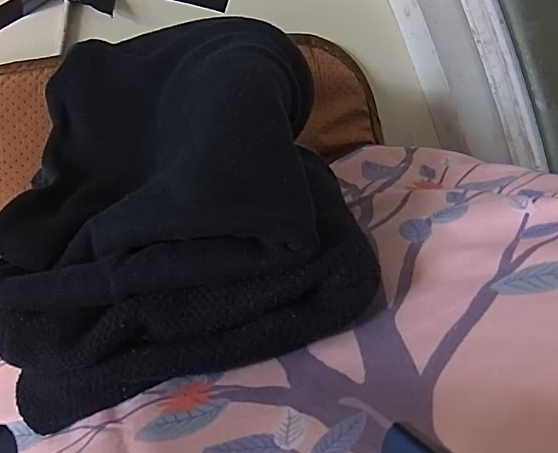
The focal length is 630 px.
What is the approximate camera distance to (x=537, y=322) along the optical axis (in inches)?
8.95

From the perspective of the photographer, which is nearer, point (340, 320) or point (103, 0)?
point (340, 320)

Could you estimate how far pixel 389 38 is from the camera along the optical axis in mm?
575

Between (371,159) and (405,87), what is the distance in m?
0.14

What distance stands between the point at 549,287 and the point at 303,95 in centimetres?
17.6

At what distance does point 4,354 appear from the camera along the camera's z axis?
0.28 metres

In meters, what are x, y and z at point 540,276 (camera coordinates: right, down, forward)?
(0.112, 0.019, 0.255)

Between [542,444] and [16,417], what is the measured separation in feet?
0.89

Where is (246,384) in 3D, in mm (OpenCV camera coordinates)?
(-14, 68, 269)

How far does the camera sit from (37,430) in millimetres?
290

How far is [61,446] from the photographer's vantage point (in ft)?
0.91

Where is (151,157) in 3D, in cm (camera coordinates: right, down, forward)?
(-6.9, -3.8, 34.3)

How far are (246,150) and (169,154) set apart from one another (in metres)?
0.05

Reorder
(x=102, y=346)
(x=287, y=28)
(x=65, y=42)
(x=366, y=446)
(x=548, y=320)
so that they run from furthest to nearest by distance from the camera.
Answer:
1. (x=287, y=28)
2. (x=65, y=42)
3. (x=102, y=346)
4. (x=548, y=320)
5. (x=366, y=446)

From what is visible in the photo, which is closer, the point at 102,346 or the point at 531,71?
the point at 102,346

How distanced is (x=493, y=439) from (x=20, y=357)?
0.21 metres

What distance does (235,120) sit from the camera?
11.77 inches

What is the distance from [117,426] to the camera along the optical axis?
274 millimetres

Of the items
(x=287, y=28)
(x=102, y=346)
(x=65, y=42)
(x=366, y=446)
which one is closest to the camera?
(x=366, y=446)

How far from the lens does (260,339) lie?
27.6 centimetres

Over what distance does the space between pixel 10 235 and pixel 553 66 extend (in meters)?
0.44

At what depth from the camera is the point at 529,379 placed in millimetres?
198

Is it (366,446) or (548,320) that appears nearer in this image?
(366,446)
